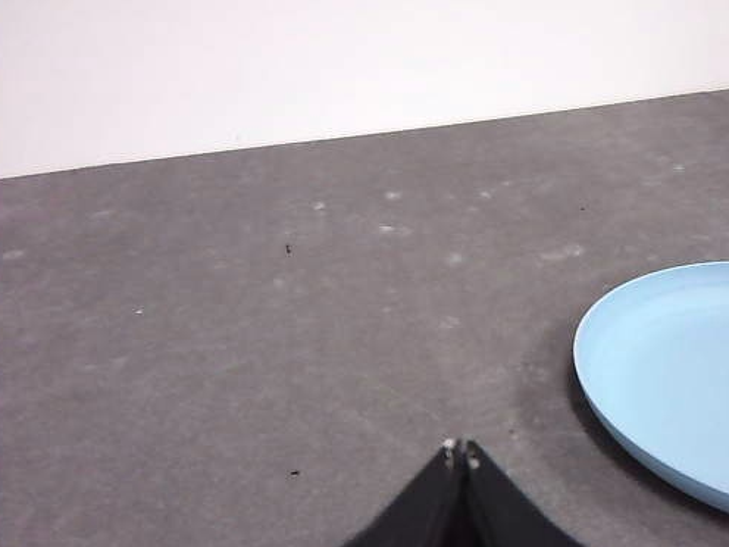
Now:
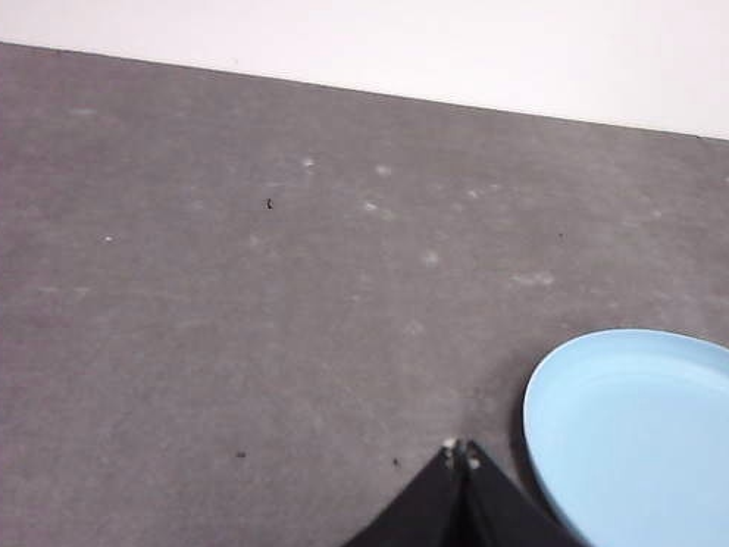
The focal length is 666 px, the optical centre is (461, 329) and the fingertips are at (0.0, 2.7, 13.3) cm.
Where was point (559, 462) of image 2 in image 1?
[630, 408]
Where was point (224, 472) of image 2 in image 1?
[280, 492]
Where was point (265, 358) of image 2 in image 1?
[305, 381]
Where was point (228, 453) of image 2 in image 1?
[281, 474]
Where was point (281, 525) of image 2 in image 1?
[346, 529]
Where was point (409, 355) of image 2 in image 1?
[449, 347]
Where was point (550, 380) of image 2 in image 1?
[597, 335]
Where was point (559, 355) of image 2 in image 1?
[599, 309]
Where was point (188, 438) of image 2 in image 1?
[240, 468]
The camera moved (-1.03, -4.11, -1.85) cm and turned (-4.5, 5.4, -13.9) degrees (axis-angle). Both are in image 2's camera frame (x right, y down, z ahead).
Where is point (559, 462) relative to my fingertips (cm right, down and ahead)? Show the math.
Same point in image 1: (630, 408)
Lens distortion: small
With the camera's turn undone = (630, 408) rotated by (4.5, -5.4, 13.9) degrees = (547, 385)
Disparity in y = 385 - 462 = -77 px
Pixels from centre = 385 - 329 = 56 px
Depth = (focal length · move down - pixels from centre · move ahead) / disparity = (666 · (-4.11) - 56 · (-1.85)) / (-77) = (-2737.26 - (-103.6)) / (-77) = -2633.66 / (-77) = 34.2 cm
Right of the camera = (x - centre x) · depth / focal length = (559 - 461) · 34.2 / 666 = 5.0 cm
Down from the camera = (y - centre y) · depth / focal length = (462 - 329) · 34.2 / 666 = 6.8 cm
From the fingertips = (right, down, depth) - fingertips = (5.0, 6.8, 34.2) - (0.0, 2.7, 13.3) = (5.0, 4.1, 20.9) cm
Between the fingers? no
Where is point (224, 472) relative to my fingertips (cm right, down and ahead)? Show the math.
Same point in image 1: (280, 492)
Lens distortion: small
With the camera's turn undone = (280, 492) rotated by (4.5, -5.4, 13.9) degrees = (185, 386)
Disparity in y = 386 - 472 = -86 px
Pixels from centre = 386 - 329 = 57 px
Depth = (focal length · move down - pixels from centre · move ahead) / disparity = (666 · (-4.11) - 57 · (-1.85)) / (-86) = (-2737.26 - (-105.45)) / (-86) = -2631.81 / (-86) = 30.6 cm
Right of the camera = (x - centre x) · depth / focal length = (224 - 461) · 30.6 / 666 = -10.9 cm
Down from the camera = (y - centre y) · depth / focal length = (472 - 329) · 30.6 / 666 = 6.6 cm
From the fingertips = (right, down, depth) - fingertips = (-10.9, 6.6, 30.6) - (0.0, 2.7, 13.3) = (-10.9, 3.9, 17.3) cm
Between the fingers? no
